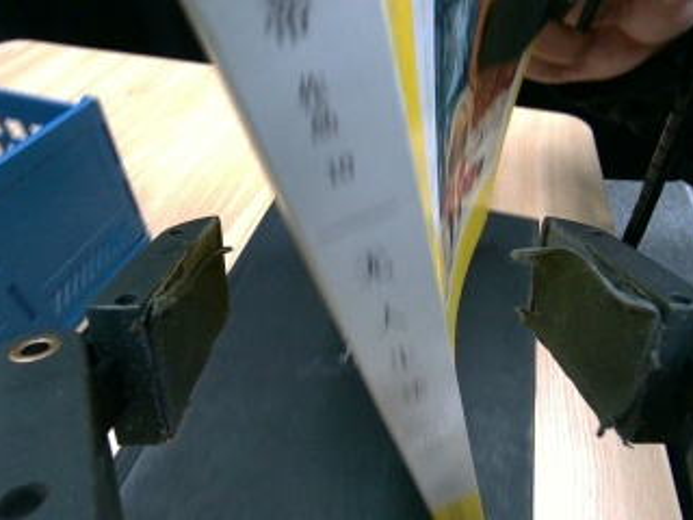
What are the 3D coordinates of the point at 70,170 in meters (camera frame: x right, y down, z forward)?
(-0.131, -0.043, 0.223)

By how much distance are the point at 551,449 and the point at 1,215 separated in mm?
259

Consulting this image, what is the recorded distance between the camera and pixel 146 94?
0.43 meters

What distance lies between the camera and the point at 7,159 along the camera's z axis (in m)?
0.19

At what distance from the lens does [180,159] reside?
35.9 cm

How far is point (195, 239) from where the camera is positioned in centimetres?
9.2

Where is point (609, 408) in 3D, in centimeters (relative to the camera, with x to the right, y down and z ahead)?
(4.6, 2.6, 8.1)

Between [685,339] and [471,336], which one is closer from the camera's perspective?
[685,339]

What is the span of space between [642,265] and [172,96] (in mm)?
431

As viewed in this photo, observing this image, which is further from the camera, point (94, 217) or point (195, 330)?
point (94, 217)

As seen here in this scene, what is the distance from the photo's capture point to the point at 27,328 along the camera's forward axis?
0.22m

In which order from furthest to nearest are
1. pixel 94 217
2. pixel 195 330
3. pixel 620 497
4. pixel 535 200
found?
pixel 535 200, pixel 94 217, pixel 620 497, pixel 195 330

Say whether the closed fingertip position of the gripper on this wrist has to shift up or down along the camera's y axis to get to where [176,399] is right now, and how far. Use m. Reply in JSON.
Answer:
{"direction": "down", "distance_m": 0.022}

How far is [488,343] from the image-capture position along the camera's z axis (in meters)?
0.24

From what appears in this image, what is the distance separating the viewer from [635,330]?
7.3 centimetres

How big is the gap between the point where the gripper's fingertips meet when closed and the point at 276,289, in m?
0.15

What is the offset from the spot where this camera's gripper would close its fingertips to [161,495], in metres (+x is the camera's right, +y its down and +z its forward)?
(-0.082, 0.089, 0.069)

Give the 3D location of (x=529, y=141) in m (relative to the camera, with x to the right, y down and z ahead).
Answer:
(0.151, -0.098, 0.387)

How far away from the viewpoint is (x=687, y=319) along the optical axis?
6.9 cm

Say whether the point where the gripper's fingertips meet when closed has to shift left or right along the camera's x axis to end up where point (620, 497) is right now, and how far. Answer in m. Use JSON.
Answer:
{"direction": "right", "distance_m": 0.107}

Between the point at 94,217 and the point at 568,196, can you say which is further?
the point at 568,196

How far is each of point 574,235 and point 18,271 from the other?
0.735ft

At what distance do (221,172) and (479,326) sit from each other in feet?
0.71

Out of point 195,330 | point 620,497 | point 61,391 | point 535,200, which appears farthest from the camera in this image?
point 535,200

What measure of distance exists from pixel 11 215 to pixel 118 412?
169mm

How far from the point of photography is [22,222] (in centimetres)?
20.5

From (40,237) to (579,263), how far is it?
225 mm
